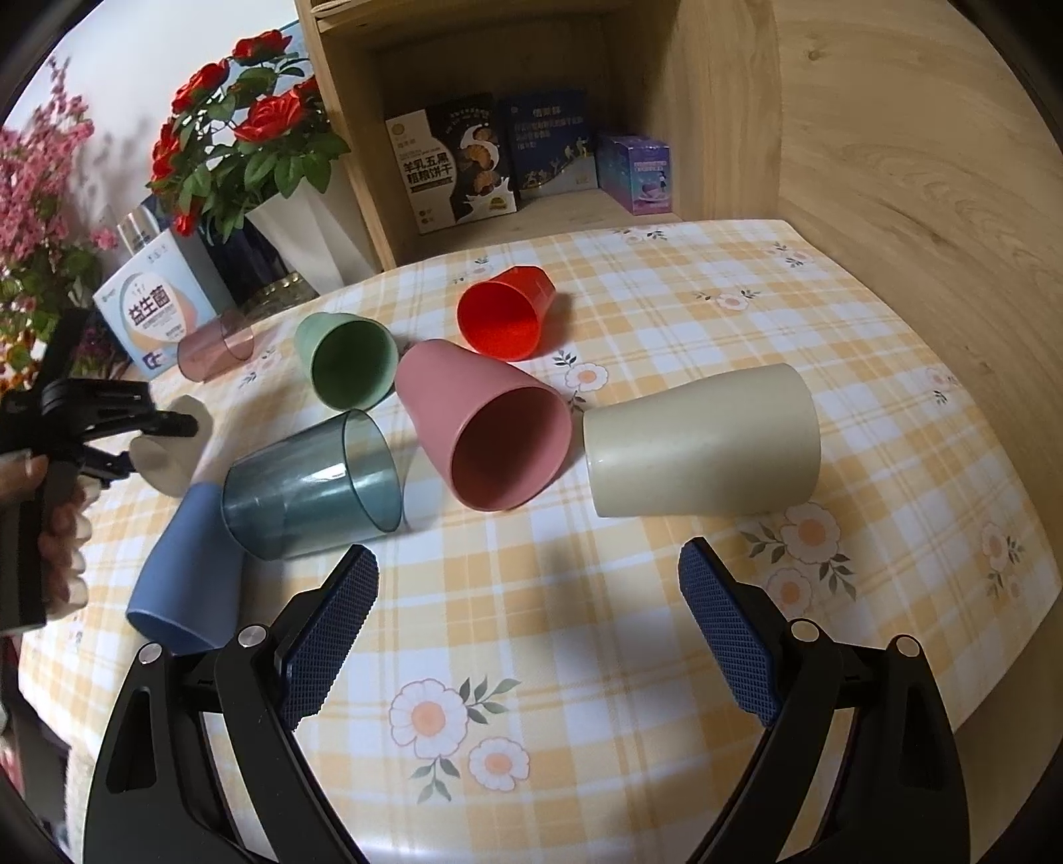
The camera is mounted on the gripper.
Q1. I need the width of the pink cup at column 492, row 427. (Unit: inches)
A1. around 2.4in

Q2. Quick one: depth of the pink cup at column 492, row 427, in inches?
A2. around 9.5in

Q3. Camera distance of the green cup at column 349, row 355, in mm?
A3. around 302mm

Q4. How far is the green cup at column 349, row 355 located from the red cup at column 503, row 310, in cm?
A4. around 12.8cm

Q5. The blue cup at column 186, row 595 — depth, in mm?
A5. around 147mm

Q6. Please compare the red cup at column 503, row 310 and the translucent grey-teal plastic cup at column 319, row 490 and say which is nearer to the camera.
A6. the translucent grey-teal plastic cup

